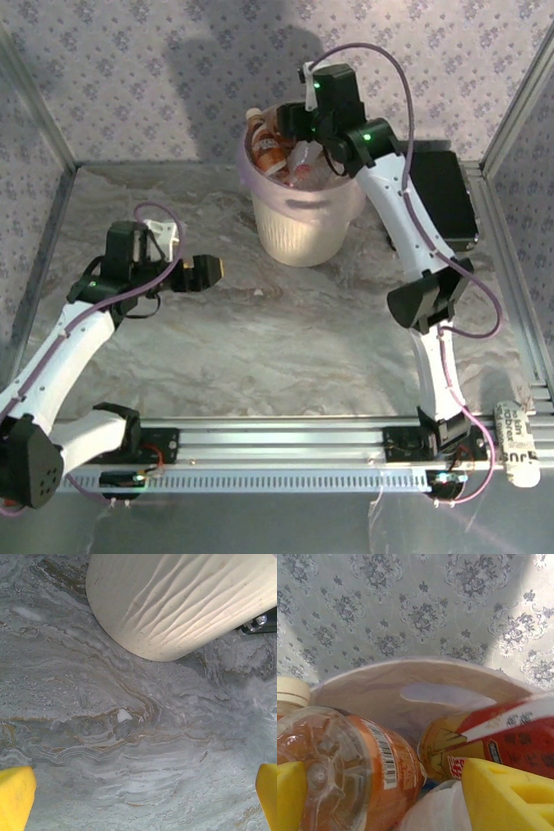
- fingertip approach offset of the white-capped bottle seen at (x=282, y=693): 6.6 centimeters.
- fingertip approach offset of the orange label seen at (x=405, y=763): 2.7 centimeters.
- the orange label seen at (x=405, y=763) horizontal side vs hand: Right.
